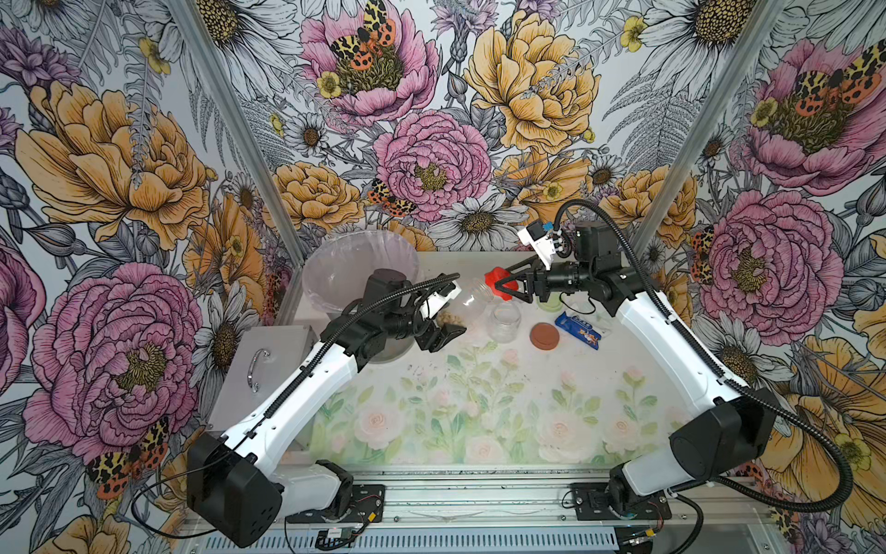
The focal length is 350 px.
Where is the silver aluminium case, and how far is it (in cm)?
(260, 354), 77.7 cm
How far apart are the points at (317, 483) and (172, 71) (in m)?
0.84
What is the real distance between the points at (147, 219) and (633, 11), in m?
1.06
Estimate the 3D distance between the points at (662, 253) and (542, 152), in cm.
50.9
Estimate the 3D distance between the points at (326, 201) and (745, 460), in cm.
113.3
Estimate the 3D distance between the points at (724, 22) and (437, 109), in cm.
65.7
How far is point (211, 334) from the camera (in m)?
0.82
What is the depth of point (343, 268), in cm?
88.6
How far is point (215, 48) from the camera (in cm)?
78.5
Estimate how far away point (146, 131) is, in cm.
64.4
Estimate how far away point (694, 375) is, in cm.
45.3
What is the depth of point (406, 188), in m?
1.07
